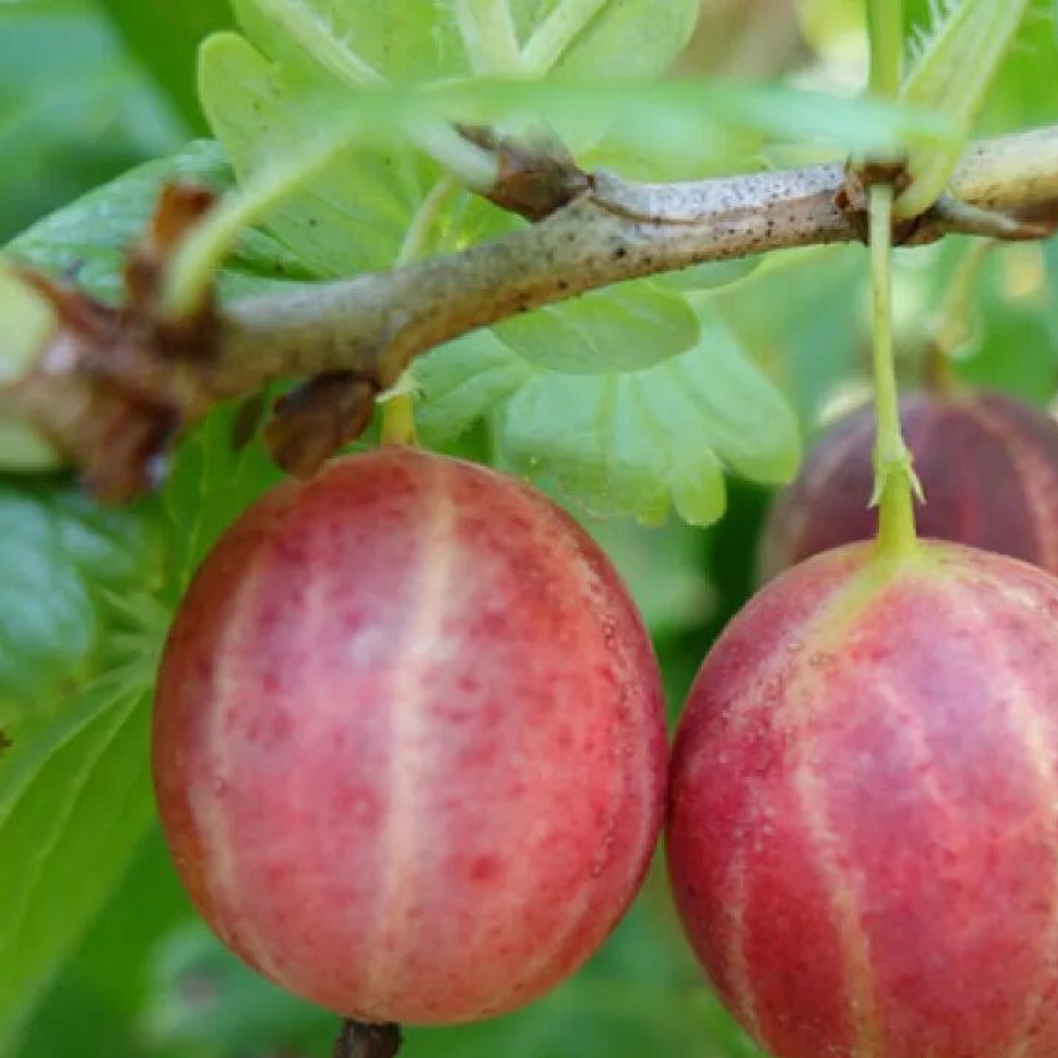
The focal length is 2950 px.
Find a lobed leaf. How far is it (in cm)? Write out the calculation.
Position in the image: (654, 434)
Endpoints: (497, 449), (793, 419)
Span in pixels = √((793 - 497)² + (449 - 419)²) = 298 px
Actual span ≈ 1.4 cm
Distance from the camera = focal length · actual span / span in pixels = 2950 · 1.4 / 298 = 13.9 cm
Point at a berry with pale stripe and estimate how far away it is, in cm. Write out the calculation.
Position in the image: (410, 742)
Endpoints: (379, 453), (437, 1021)
Span in pixels = √((437 - 379)² + (1021 - 453)²) = 571 px
Actual span ≈ 2.1 cm
Distance from the camera = focal length · actual span / span in pixels = 2950 · 2.1 / 571 = 10.8 cm
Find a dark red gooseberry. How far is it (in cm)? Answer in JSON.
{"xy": [964, 493], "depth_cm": 14.3}
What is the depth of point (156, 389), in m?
0.105
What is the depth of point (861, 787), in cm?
11.1
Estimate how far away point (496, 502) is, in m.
0.114
